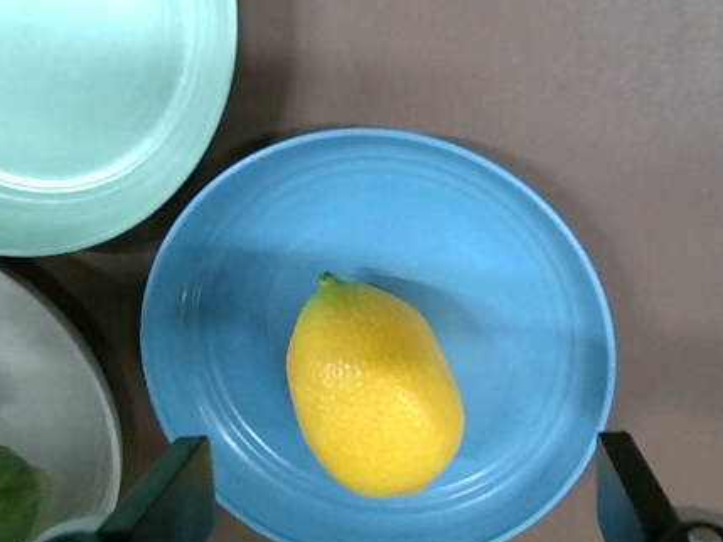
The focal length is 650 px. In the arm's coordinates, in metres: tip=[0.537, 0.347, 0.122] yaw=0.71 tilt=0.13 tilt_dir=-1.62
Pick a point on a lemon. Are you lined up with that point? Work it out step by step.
Lemon: pixel (374, 394)
Where the gripper would land: (445, 289)
Gap right in the image ≈ -0.020 m
Gap up in the image ≈ -0.021 m
Image right, in the arm's axes = (cos(yaw), sin(yaw)) = (cos(0.71), sin(0.71)) = (0.758, 0.652)
Image up, in the arm's axes = (-sin(yaw), cos(yaw)) = (-0.652, 0.758)
Move = gap right × image right + gap up × image up = -0.020 × (0.758, 0.652) + (-0.021) × (-0.652, 0.758) = (-0.001, -0.029) m
New position = tip + move = (0.537, 0.347) + (-0.001, -0.029) = (0.536, 0.318) m
Distance to move = √((-0.001)² + (-0.029)²) = 0.029 m
Lined up (within 0.02 m)? 0.029 ≥ 0.02, so no
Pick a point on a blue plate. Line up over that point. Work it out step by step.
Blue plate: pixel (401, 211)
Where the gripper would land: (445, 289)
Gap right in the image ≈ -0.017 m
Gap up in the image ≈ 0.034 m
Image right, in the arm's axes = (cos(yaw), sin(yaw)) = (cos(0.71), sin(0.71)) = (0.758, 0.652)
Image up, in the arm's axes = (-sin(yaw), cos(yaw)) = (-0.652, 0.758)
Move = gap right × image right + gap up × image up = -0.017 × (0.758, 0.652) + 0.034 × (-0.652, 0.758) = (-0.035, 0.015) m
New position = tip + move = (0.537, 0.347) + (-0.035, 0.015) = (0.502, 0.362) m
Distance to move = √((-0.035)² + 0.015²) = 0.038 m
Lined up already (within 0.02 m)? 0.038 ≥ 0.02, so no
